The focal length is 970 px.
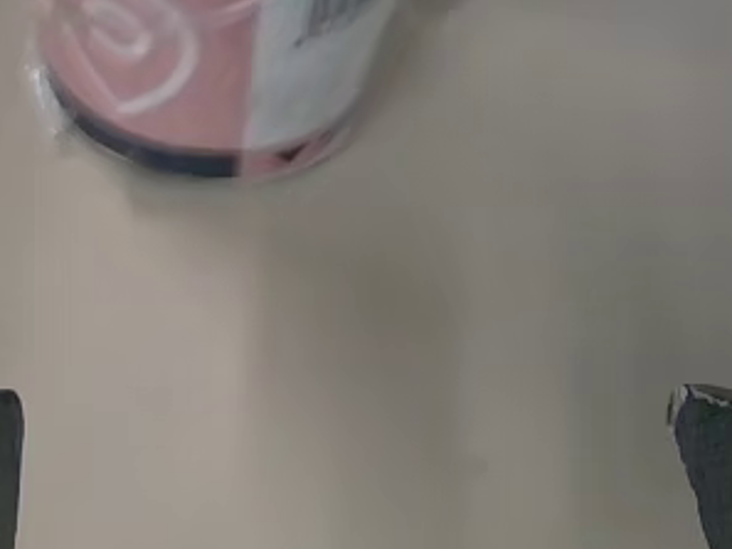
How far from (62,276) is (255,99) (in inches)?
1.66

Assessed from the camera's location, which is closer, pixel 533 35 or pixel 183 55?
pixel 183 55

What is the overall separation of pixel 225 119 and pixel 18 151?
0.04 m

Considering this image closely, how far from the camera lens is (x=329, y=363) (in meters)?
0.16

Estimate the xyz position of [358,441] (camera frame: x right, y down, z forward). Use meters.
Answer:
(-0.001, 0.027, 0.154)

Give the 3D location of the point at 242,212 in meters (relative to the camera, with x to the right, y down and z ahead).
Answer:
(-0.021, -0.011, 0.167)

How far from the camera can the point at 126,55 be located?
0.15 meters

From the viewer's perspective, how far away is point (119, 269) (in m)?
0.16

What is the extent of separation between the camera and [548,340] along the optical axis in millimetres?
170

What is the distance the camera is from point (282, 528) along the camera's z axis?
0.475 ft

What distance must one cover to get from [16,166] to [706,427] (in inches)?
4.54

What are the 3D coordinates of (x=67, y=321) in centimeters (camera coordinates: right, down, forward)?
(-4.8, 0.7, 15.1)

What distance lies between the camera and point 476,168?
18.1 centimetres

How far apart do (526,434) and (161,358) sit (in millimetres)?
60

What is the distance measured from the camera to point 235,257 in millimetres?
163

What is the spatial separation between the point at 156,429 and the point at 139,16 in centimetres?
6.2

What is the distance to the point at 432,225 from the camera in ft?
0.57

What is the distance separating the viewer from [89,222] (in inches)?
6.25

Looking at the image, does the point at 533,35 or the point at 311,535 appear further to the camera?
the point at 533,35
